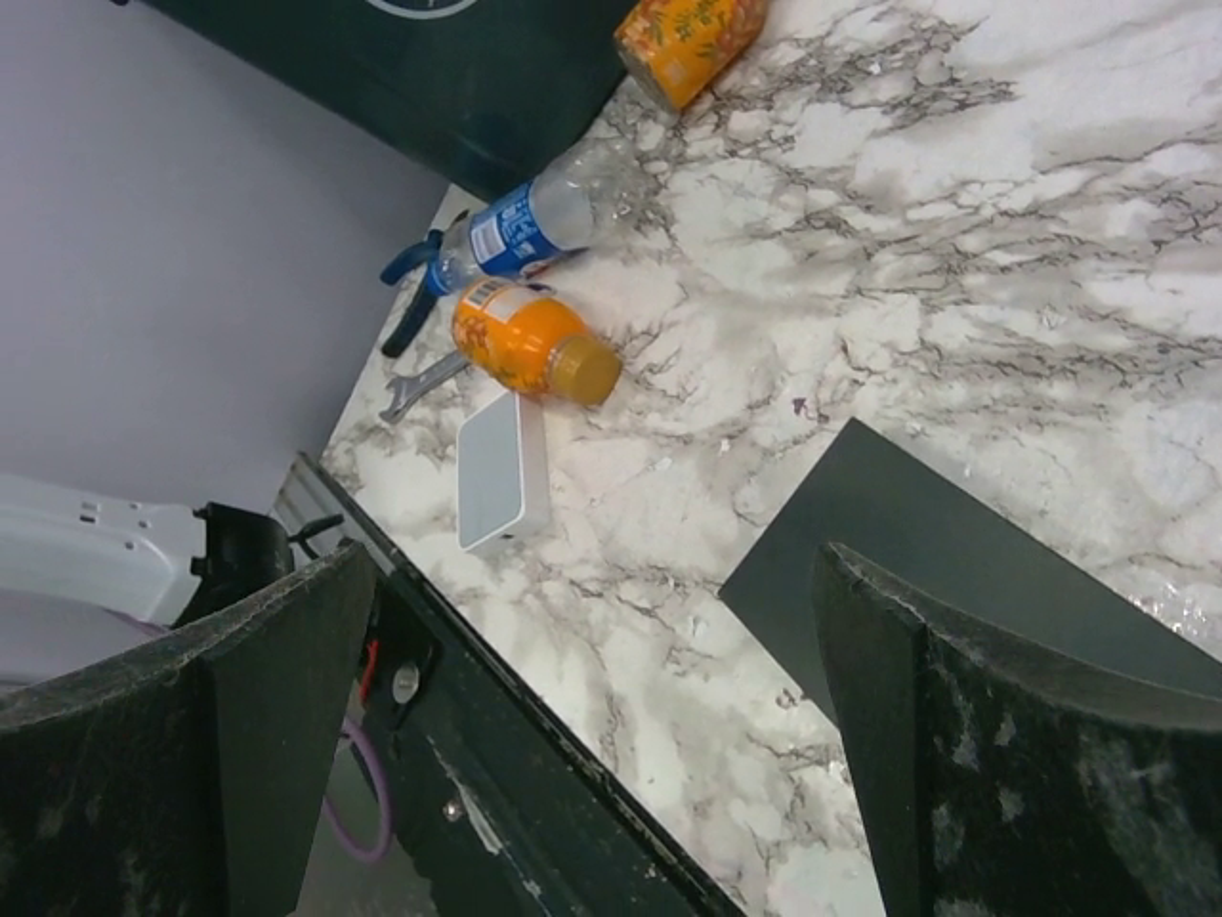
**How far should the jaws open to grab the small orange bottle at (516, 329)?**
The small orange bottle at (516, 329): about 6.3 cm.

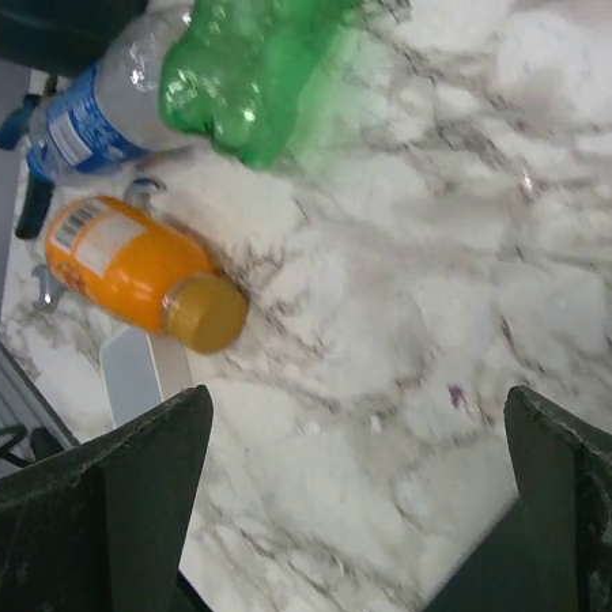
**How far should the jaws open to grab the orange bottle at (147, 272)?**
The orange bottle at (147, 272): about 5.6 cm.

